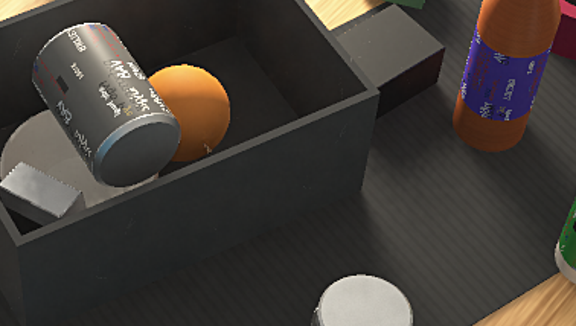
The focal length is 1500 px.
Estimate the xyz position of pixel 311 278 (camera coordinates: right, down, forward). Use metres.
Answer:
(0.018, 0.090, 1.170)

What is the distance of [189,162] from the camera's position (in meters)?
1.228

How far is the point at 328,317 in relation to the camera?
3.340 feet

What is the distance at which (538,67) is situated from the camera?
1.192 m

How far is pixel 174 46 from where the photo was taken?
50.51 inches

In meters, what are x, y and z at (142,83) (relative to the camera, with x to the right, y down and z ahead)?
(-0.107, -0.059, 1.096)

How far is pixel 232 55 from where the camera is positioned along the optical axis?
51.35 inches

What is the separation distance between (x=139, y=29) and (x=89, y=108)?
18.0 cm

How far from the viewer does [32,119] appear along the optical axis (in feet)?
3.926

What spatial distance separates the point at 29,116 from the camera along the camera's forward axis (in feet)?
4.081

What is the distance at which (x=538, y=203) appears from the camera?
4.044 feet
